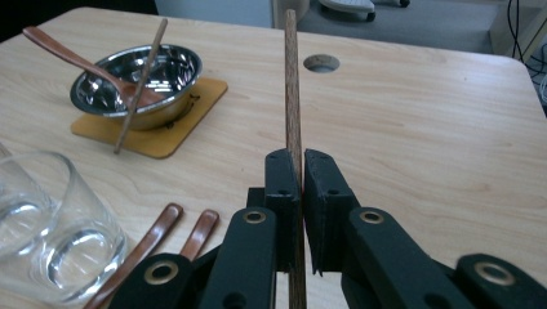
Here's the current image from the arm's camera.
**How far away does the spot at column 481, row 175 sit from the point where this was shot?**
24.6 centimeters.

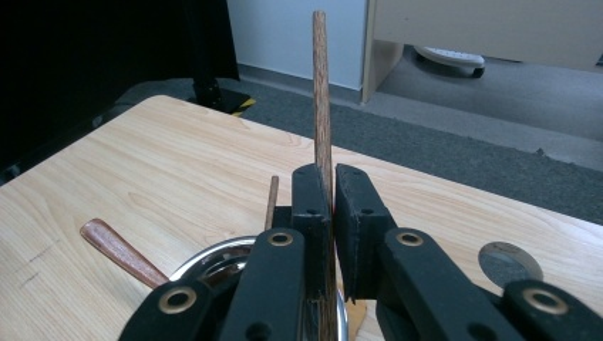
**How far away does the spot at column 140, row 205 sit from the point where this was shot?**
34.8 centimeters.

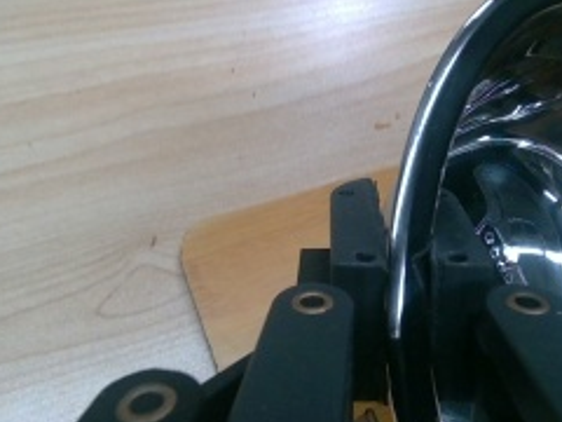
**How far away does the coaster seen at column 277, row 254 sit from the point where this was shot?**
17.6 centimeters.

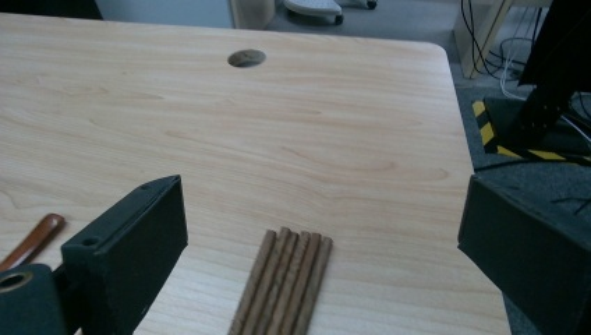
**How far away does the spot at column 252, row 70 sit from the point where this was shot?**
36.9 centimeters.

